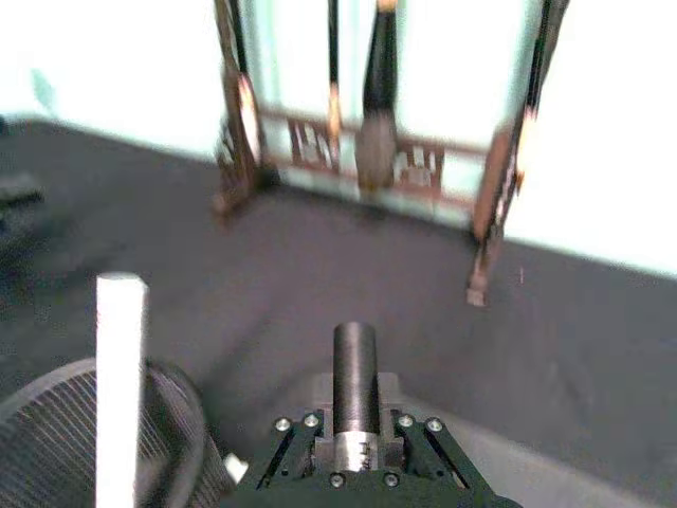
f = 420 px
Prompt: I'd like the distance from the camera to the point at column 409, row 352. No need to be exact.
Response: 29 cm

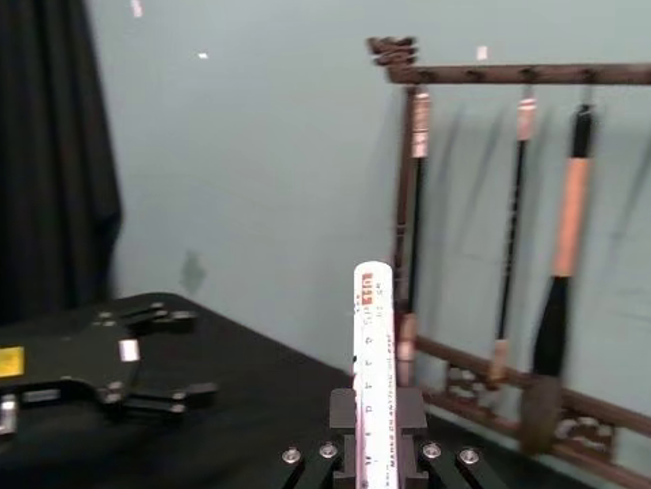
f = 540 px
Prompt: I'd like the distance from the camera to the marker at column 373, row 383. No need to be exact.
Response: 16 cm

